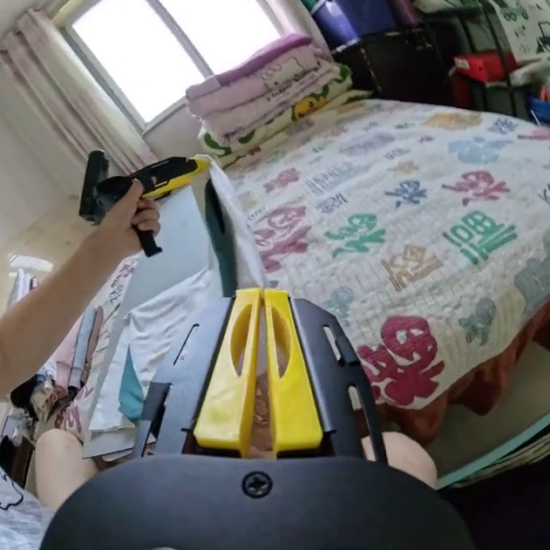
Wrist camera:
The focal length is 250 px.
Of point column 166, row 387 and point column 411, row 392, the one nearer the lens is point column 166, row 387.
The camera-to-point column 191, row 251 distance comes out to 759 millimeters.
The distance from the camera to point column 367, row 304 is 354 millimeters.
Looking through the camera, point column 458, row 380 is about 282 millimeters away.
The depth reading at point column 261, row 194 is 836 millimeters.
